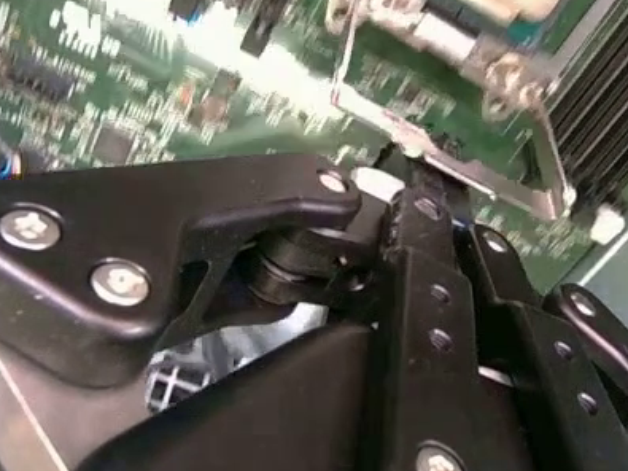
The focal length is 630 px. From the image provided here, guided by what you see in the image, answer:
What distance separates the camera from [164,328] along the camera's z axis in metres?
0.07

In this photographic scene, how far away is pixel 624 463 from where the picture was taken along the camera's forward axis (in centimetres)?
7.5

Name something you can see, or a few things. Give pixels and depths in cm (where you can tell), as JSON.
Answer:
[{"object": "dull-metal cpu cover", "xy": [471, 171], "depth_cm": 14.9}, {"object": "thin wire locking lever", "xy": [347, 54]}]

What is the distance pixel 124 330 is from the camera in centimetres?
6.8

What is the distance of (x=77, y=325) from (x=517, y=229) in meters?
0.18

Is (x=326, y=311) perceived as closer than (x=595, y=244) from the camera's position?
Yes

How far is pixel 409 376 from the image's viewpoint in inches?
2.88

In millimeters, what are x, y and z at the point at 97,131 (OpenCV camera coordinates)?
(-69, -34, 208)

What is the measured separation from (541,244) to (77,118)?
162mm

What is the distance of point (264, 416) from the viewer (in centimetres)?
6.8

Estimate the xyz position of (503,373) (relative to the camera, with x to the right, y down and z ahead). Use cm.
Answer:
(2.8, 2.1, 9.4)

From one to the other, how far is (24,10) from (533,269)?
0.19 m

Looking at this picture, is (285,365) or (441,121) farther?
(441,121)

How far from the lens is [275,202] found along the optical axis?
0.10 m

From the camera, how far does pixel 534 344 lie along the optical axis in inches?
3.58

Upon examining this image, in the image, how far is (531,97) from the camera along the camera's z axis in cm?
18.6

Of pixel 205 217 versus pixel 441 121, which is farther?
pixel 441 121

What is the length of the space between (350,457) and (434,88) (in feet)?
0.47
